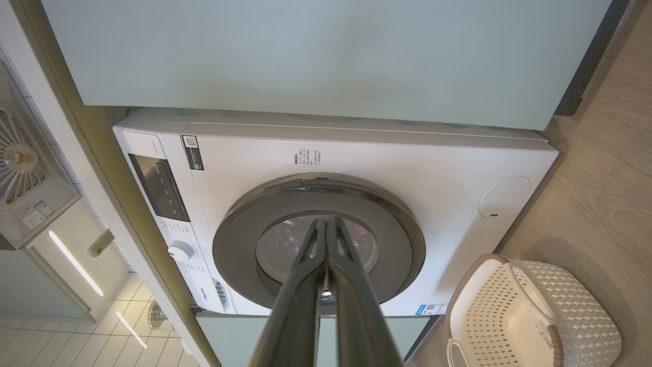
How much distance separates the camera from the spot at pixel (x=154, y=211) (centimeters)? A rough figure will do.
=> approximately 55 centimeters
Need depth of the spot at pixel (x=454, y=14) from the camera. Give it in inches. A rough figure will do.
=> approximately 13 inches
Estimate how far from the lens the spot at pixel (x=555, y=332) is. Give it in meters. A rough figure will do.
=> approximately 0.32 meters
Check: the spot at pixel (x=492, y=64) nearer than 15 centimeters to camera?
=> no
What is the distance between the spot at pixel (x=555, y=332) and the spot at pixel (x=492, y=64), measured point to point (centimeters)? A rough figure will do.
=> approximately 39 centimeters
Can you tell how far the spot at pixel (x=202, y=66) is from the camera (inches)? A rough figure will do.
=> approximately 14 inches
